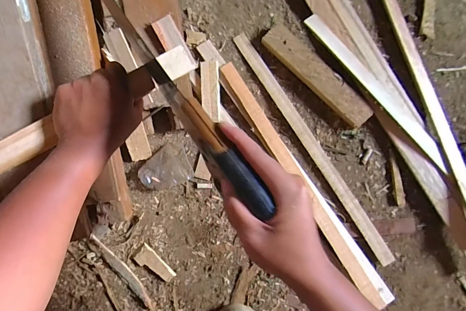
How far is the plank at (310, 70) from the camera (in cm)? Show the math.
Opposite edges: (268, 30), (366, 120)
Physical size ≈ 26.3 cm
Size in pixels = √((366 − 268)² + (120 − 30)²) = 133 px
Focal length ≈ 290 px
Distance = focal length × physical size ÷ size in pixels = 290 × 26.3 ÷ 133 = 57.3 cm
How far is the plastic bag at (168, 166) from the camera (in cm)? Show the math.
Opposite edges: (139, 179), (187, 158)
Physical size ≈ 10.3 cm
Size in pixels = √((187 − 139)² + (179 − 158)²) = 52 px
Distance = focal length × physical size ÷ size in pixels = 290 × 10.3 ÷ 52 = 57.4 cm
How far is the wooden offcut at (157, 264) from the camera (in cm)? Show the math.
Opposite edges: (137, 249), (171, 280)
Physical size ≈ 8.8 cm
Size in pixels = √((171 − 137)² + (280 − 249)²) = 46 px
Distance = focal length × physical size ÷ size in pixels = 290 × 8.8 ÷ 46 = 55.5 cm
